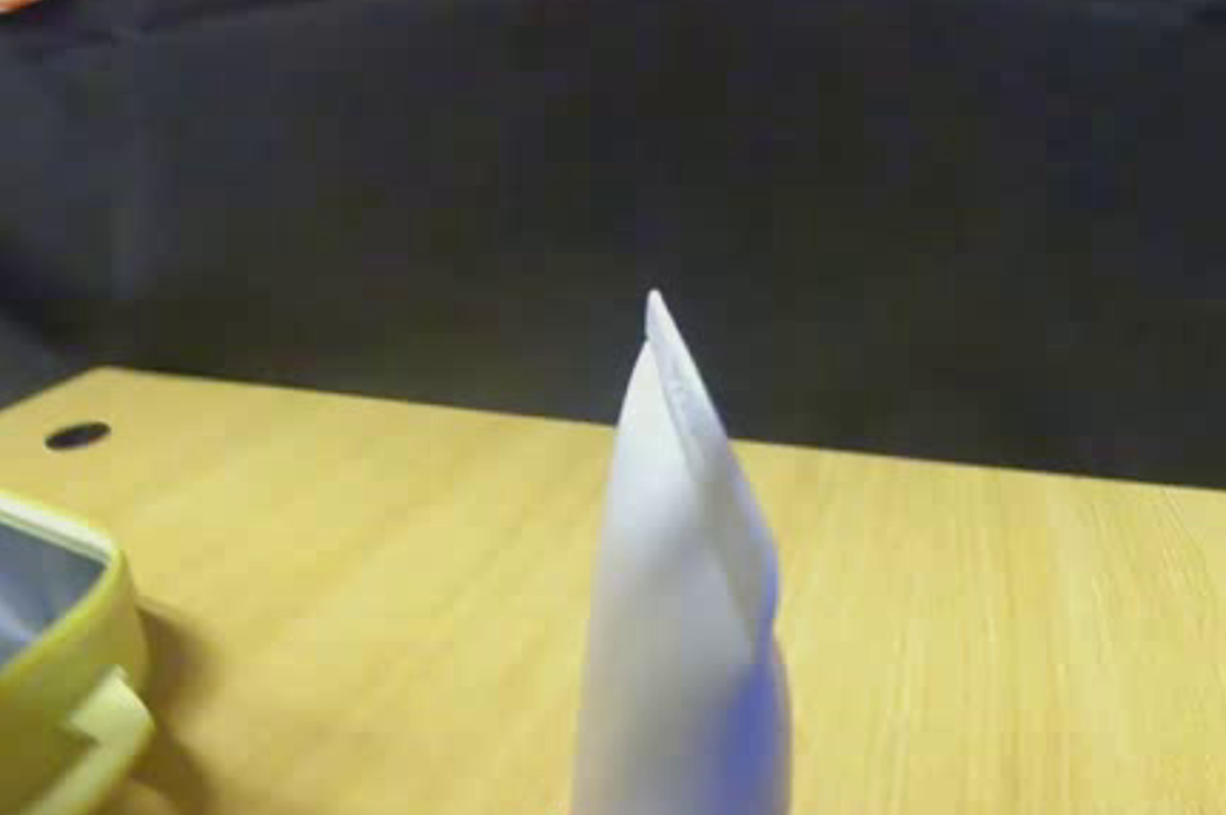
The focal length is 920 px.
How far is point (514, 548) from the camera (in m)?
0.469
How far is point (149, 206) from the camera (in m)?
0.589
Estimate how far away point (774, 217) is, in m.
0.476
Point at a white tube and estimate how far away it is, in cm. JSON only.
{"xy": [680, 736], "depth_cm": 9.3}
